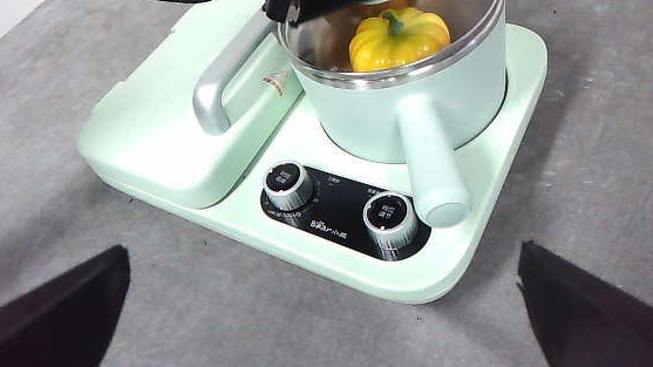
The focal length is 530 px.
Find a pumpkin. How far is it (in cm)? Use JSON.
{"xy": [393, 39], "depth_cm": 39.8}
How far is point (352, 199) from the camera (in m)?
0.37
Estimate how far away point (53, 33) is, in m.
0.80
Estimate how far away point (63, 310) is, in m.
0.10
